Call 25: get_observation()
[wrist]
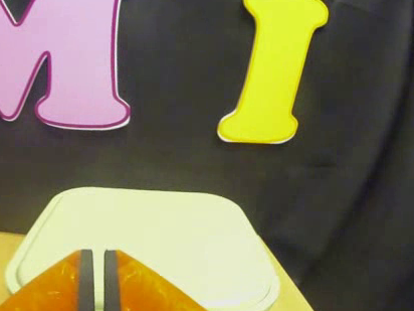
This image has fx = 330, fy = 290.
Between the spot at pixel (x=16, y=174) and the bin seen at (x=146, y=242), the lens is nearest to the bin seen at (x=146, y=242).
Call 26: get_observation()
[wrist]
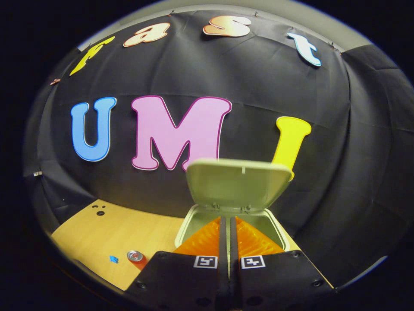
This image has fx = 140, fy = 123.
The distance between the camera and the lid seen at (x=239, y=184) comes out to 22.3 centimeters.
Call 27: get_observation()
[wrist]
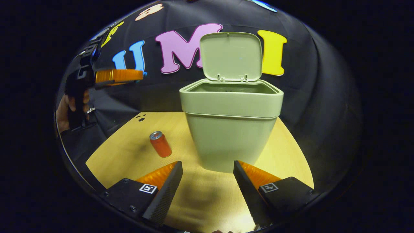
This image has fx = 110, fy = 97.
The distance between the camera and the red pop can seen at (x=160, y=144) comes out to 33.6 centimeters.
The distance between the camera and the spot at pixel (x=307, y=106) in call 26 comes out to 39.5 centimeters.
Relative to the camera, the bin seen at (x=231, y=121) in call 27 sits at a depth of 17.1 centimeters.
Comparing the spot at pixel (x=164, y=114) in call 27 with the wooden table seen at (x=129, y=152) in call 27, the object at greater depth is the spot at pixel (x=164, y=114) in call 27.
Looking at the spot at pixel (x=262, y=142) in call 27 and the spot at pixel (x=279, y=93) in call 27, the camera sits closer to the spot at pixel (x=279, y=93) in call 27.
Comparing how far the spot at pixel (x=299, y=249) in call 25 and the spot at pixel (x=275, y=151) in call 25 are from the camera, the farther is the spot at pixel (x=299, y=249) in call 25.
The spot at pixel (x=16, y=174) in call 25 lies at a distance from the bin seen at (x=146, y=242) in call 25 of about 36.4 centimeters.
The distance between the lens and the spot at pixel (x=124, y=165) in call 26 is 50.0 centimeters.
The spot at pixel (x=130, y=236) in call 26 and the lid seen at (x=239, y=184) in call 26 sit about 57.0 centimeters from each other.
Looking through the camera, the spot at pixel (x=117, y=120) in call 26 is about 43.6 centimeters away.
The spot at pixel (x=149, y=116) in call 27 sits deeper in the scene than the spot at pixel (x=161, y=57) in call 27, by 31.7 centimeters.
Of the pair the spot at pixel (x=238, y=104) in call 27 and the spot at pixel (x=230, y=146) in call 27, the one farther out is the spot at pixel (x=230, y=146) in call 27.
